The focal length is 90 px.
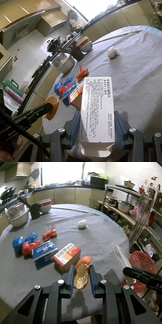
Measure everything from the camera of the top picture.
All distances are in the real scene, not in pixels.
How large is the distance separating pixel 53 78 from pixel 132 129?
0.934 m

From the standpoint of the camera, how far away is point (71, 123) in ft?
0.299

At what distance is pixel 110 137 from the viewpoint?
0.085m

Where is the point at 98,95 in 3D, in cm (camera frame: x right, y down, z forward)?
(2.5, 2.0, 12.5)

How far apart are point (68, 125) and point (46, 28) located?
75.46 inches

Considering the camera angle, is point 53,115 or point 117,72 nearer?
point 53,115

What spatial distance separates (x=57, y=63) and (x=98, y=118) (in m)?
0.637

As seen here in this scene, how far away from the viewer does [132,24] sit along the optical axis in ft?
3.565

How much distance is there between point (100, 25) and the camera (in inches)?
53.03

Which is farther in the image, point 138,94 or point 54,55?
point 54,55

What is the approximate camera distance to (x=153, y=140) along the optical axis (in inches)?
1.81

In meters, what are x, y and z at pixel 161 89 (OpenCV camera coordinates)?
(0.162, 0.012, 0.126)

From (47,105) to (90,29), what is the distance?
167.6cm

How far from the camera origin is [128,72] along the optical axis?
0.763 ft

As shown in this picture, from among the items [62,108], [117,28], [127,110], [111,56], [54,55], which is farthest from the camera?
[117,28]

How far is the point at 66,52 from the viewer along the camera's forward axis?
2.211 feet

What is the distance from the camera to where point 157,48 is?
189 millimetres

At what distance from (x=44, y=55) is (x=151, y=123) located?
1.771 m

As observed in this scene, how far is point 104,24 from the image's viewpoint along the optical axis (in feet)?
4.272

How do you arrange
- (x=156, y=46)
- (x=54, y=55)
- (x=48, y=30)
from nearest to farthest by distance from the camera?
(x=156, y=46) → (x=54, y=55) → (x=48, y=30)

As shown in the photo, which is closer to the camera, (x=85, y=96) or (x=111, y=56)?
(x=85, y=96)

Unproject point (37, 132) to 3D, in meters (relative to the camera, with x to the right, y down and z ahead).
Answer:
(-0.422, 0.438, 0.637)
